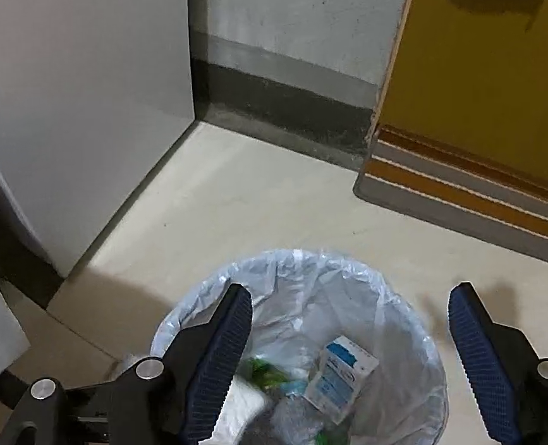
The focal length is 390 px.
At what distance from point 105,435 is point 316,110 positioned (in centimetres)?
87.9

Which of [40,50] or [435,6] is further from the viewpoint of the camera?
[435,6]

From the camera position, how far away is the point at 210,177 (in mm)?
849

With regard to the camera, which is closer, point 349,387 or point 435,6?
point 349,387

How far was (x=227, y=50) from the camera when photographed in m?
0.85

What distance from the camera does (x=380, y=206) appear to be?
81.5 centimetres

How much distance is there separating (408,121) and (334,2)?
0.30m

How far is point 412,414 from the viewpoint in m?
0.34

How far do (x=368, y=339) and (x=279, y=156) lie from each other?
1.835 ft

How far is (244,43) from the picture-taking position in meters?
0.82

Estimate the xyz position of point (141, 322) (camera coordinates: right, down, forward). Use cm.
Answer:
(-23.5, 17.3, 64.1)

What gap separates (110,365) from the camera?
591mm

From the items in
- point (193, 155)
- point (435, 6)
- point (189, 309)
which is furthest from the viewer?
point (193, 155)

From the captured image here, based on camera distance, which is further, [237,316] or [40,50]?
[40,50]

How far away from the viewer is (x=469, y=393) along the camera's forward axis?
22.10 inches

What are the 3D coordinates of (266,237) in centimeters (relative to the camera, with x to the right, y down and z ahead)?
(-1.5, 2.9, 75.9)

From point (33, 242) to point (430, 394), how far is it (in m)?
0.62

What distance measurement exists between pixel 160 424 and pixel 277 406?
1.545 feet

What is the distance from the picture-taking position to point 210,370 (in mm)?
88

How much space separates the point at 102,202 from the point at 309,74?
0.52 m

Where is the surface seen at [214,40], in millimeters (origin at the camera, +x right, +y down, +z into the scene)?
(-154, -421, 846)

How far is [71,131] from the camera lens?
1.823 feet

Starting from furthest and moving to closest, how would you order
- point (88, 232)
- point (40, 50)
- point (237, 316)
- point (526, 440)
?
point (88, 232)
point (40, 50)
point (237, 316)
point (526, 440)
